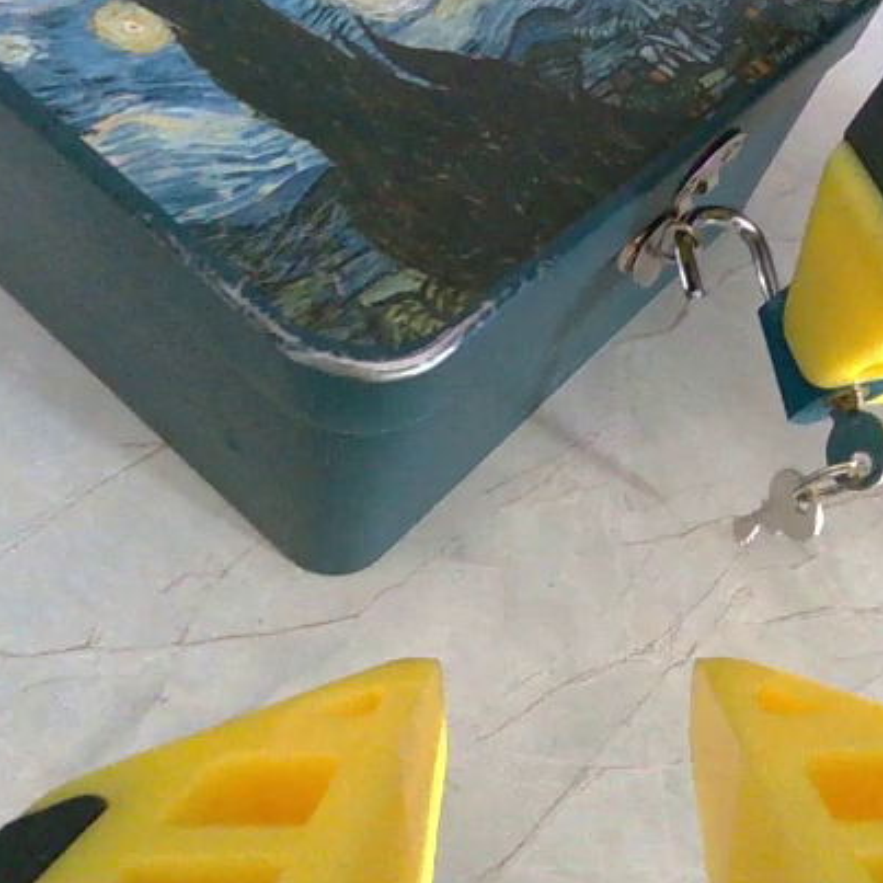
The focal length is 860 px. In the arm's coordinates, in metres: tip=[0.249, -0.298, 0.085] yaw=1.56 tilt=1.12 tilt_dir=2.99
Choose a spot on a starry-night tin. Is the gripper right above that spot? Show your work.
Starry-night tin: pixel (314, 115)
Where the gripper would land: (453, 821)
Error right in the picture ≈ -0.040 m
Error up in the picture ≈ 0.077 m
Picture right, in the arm's axes = (cos(yaw), sin(yaw)) = (cos(1.56), sin(1.56)) = (0.011, 1.000)
Picture up, in the arm's axes = (-sin(yaw), cos(yaw)) = (-1.000, 0.011)
Move = error right × picture right + error up × picture up = -0.040 × (0.011, 1.000) + 0.077 × (-1.000, 0.011) = (-0.077, -0.039) m
Goal = tip + move = (0.249, -0.298) + (-0.077, -0.039) = (0.172, -0.337) m
Length of the move = √((-0.077)² + (-0.039)²) = 0.086 m
Lined up (within 0.02 m)? 0.086 ≥ 0.02, so no
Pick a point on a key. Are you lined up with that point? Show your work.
Key: pixel (849, 448)
Where the gripper would land: (453, 821)
Error right in the picture ≈ 0.057 m
Error up in the picture ≈ 0.054 m
Picture right, in the arm's axes = (cos(yaw), sin(yaw)) = (cos(1.56), sin(1.56)) = (0.011, 1.000)
Picture up, in the arm's axes = (-sin(yaw), cos(yaw)) = (-1.000, 0.011)
Move = error right × picture right + error up × picture up = 0.057 × (0.011, 1.000) + 0.054 × (-1.000, 0.011) = (-0.053, 0.058) m
Goal = tip + move = (0.249, -0.298) + (-0.053, 0.058) = (0.196, -0.240) m
Length of the move = √((-0.053)² + 0.058²) = 0.079 m
Lined up (within 0.02 m)? 0.079 ≥ 0.02, so no
